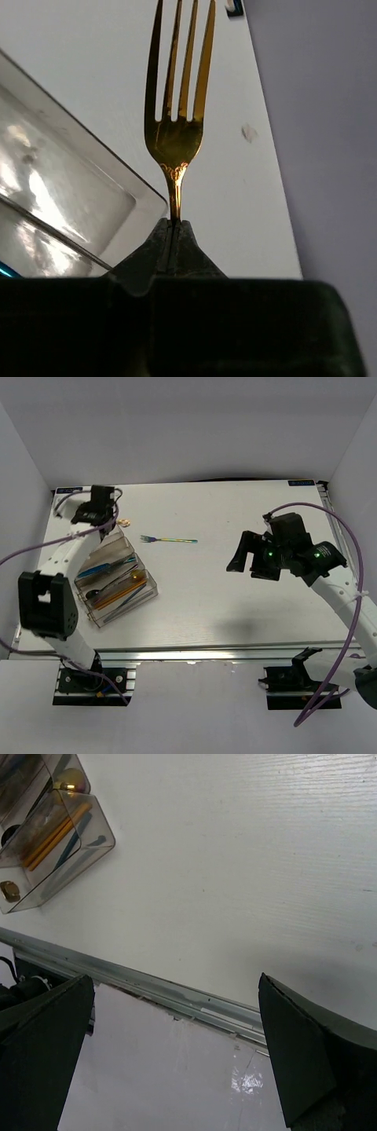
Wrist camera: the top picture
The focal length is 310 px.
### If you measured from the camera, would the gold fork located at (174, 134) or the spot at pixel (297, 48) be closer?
That would be the gold fork located at (174, 134).

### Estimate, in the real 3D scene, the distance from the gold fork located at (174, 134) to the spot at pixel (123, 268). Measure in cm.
Looks like 7.1 centimeters.

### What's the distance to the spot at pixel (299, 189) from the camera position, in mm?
It's roughly 485 millimeters from the lens.

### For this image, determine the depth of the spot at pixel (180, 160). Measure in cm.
Somewhere near 13.9 centimeters.

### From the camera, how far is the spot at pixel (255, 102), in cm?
Somewhere near 44.6 centimeters.

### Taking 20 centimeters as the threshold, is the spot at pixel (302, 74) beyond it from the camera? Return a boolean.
true

